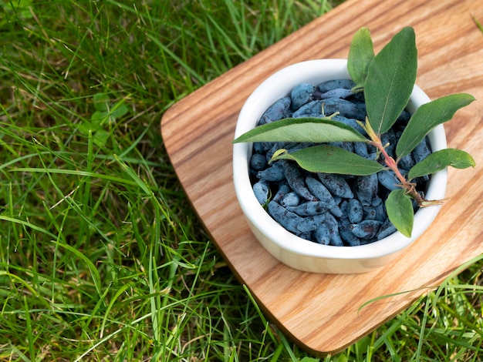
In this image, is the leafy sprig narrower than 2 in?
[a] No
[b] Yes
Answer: a
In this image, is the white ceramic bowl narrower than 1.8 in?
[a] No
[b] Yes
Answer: a
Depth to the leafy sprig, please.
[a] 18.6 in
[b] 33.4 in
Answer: a
